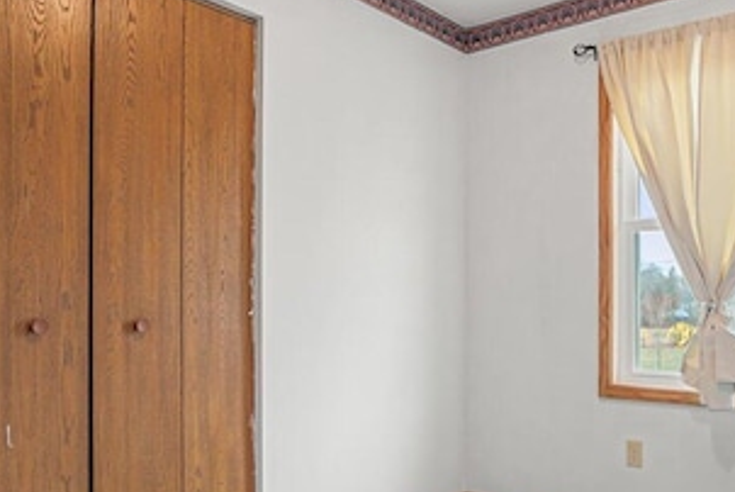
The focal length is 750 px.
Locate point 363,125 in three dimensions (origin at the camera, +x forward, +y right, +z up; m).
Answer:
(3.46, 0.00, 0.53)

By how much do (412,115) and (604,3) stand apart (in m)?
1.03

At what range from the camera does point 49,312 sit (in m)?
2.38

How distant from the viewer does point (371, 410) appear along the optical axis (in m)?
3.39

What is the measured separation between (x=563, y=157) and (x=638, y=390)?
3.89 ft

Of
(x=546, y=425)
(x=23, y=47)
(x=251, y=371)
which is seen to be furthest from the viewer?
(x=546, y=425)

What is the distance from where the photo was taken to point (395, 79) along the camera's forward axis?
12.0 feet

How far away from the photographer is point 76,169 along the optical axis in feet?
8.15

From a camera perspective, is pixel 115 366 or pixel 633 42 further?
pixel 633 42

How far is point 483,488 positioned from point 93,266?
91.3 inches

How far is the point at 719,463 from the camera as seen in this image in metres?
2.98

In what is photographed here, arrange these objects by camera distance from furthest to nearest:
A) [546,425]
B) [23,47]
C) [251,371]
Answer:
1. [546,425]
2. [251,371]
3. [23,47]

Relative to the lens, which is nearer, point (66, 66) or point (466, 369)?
point (66, 66)

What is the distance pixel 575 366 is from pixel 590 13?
5.48ft

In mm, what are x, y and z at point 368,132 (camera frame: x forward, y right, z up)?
(3482, 19, 499)

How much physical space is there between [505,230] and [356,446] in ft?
4.46

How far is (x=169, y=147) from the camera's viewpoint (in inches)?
108

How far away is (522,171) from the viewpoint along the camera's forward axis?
3815 millimetres

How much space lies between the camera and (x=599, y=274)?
3.46m

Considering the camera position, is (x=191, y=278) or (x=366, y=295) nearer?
(x=191, y=278)

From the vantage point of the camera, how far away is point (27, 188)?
2367 mm

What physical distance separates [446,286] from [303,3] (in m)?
1.52

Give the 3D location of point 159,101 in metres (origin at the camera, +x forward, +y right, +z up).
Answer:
(2.72, -0.70, 0.48)
